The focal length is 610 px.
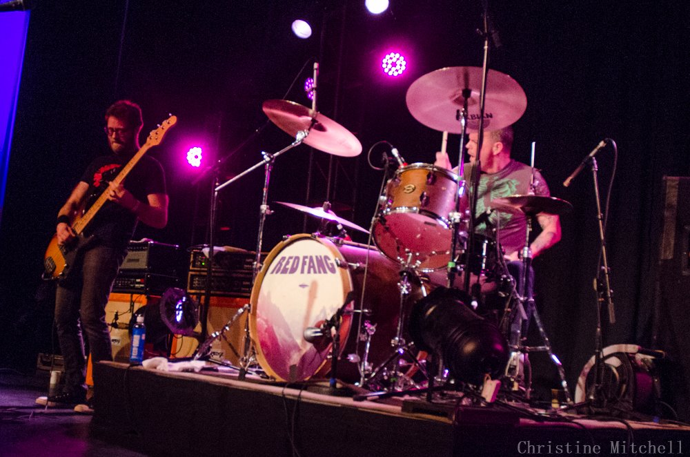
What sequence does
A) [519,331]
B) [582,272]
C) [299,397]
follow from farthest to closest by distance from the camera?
1. [582,272]
2. [519,331]
3. [299,397]

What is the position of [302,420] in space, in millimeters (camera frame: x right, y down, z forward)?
(-195, 881, 2795)

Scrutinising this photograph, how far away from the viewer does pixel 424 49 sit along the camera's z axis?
662 cm

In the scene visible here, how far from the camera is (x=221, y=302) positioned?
5945mm

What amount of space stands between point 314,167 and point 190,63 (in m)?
2.31

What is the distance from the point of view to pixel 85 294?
14.5 feet

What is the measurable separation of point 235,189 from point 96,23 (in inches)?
102

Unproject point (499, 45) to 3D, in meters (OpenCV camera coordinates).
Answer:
(0.86, -1.01, 3.36)

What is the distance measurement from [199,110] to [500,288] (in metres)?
5.59

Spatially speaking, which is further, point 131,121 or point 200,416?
point 131,121

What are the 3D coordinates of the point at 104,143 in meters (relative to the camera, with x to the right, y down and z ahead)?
(-2.90, -1.02, 7.32)

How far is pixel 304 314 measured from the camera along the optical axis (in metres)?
3.82

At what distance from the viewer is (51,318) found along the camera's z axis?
282 inches

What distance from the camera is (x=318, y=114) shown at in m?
4.27

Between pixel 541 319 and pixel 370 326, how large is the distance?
7.97 ft

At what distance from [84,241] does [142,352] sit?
1013 millimetres

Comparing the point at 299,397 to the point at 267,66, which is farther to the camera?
the point at 267,66

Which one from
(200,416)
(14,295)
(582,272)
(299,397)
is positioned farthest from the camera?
(14,295)

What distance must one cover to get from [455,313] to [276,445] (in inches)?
42.7

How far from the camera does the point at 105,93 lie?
24.0 ft

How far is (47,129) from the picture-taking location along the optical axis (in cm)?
712

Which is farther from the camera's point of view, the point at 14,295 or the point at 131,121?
the point at 14,295

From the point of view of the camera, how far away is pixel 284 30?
299 inches
